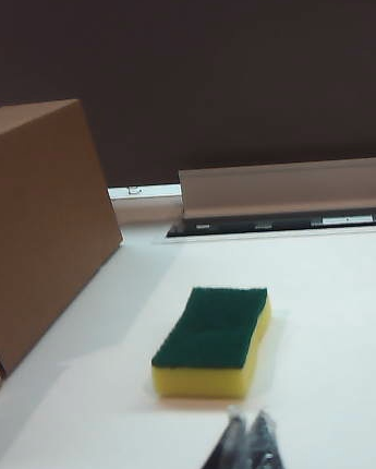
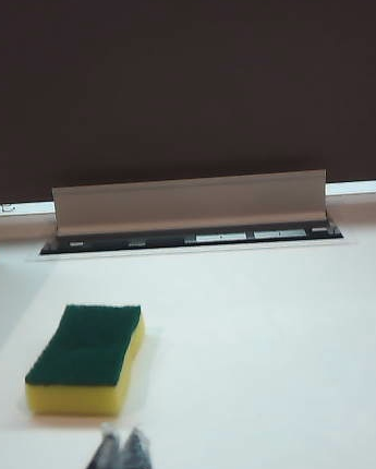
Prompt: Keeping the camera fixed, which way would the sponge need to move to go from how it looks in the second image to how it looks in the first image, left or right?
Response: right

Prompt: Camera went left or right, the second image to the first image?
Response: left

